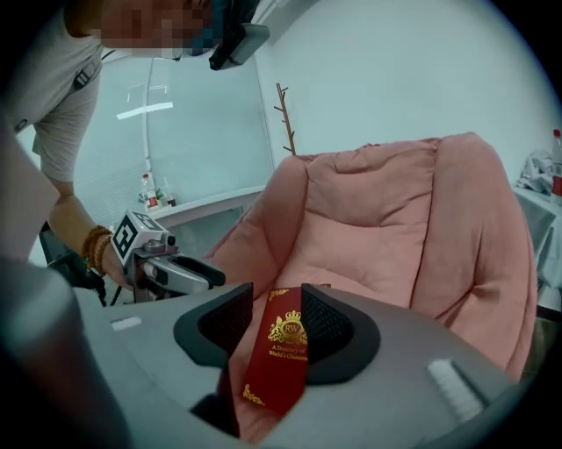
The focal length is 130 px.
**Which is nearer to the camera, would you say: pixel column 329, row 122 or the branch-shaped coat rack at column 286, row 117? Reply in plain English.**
The nearer one is pixel column 329, row 122.

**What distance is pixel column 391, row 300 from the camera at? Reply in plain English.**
Depth: 20.0 cm.

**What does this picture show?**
A gripper holds a red item with gold decoration in front of a padded pink chair, while a person leans in from the left.

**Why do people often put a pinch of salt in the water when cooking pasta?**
It seasons the pasta as it cooks, giving it more flavour.

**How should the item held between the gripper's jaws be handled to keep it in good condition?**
Grip it gently and evenly so it doesn't get bent, creased or scratched.

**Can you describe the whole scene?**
This is a wide-angle view of a pale-walled room, with a large pink cushioned chair in the middle and dark gripper jaws in the foreground holding a red and gold item. A person in a light short-sleeved top leans in on the left, with another gripper device carrying a black and white marker near their hand. Behind the chair there is a branched wooden stand, and bottles stand on surfaces at the sides.

